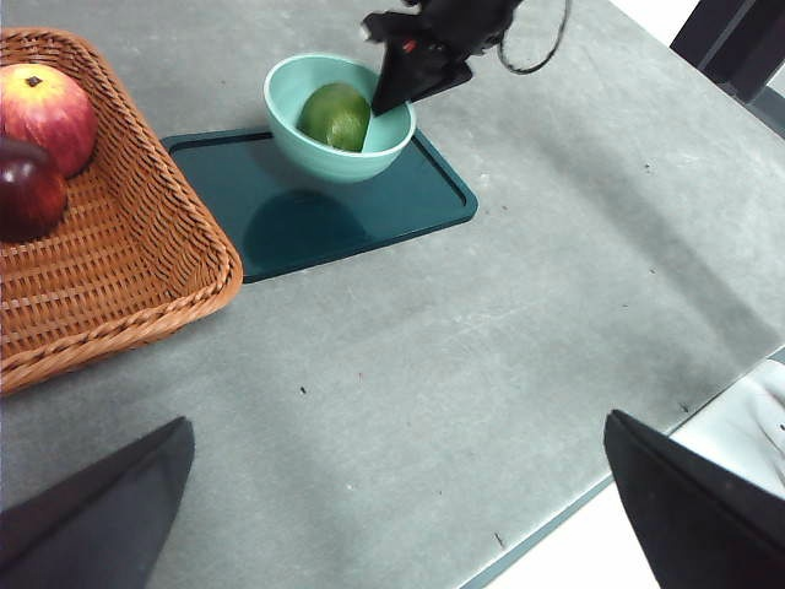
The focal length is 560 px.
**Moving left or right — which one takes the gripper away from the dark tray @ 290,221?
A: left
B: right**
B

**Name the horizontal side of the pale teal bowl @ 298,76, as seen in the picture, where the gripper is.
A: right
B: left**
A

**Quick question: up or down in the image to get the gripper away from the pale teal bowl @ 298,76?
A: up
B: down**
B

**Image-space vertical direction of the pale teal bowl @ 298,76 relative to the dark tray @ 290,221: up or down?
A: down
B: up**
B

